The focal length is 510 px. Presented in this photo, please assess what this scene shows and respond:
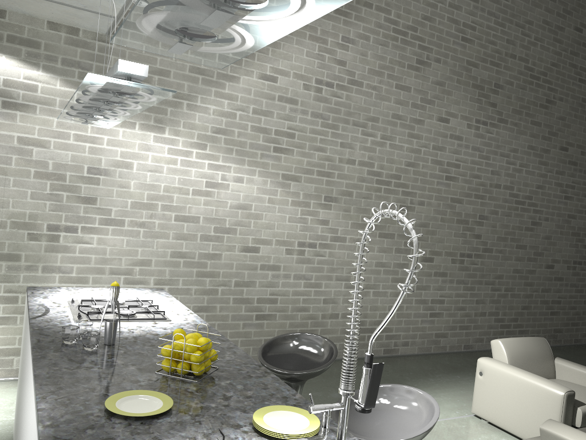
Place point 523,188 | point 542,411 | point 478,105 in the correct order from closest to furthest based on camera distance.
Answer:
point 542,411
point 478,105
point 523,188

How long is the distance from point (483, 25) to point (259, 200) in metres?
3.85

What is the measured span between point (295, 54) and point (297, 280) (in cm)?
238

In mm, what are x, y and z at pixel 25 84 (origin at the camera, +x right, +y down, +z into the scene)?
(-2175, -1101, 4127)

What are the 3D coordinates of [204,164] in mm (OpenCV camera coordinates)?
(-857, -532, 4889)

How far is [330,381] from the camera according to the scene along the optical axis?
505 centimetres

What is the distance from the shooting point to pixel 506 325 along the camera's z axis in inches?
282

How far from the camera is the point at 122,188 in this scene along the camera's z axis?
4.55 meters

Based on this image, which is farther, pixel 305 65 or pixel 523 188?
pixel 523 188

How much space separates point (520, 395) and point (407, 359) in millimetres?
2105

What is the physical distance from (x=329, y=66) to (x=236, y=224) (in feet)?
6.53

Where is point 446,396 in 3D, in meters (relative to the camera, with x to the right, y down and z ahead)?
(1.50, 1.73, 4.98)

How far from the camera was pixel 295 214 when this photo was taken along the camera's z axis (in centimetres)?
541

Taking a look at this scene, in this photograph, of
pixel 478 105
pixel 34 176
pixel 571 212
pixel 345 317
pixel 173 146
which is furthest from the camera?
pixel 571 212

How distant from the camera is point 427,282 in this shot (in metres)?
6.39

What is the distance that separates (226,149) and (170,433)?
3.74 m

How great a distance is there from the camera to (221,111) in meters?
4.93

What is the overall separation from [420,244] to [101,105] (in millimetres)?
4792

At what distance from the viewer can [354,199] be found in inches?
227

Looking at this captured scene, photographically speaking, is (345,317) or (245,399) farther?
(345,317)

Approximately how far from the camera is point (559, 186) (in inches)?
295

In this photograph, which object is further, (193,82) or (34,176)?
(193,82)

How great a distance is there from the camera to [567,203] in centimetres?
762
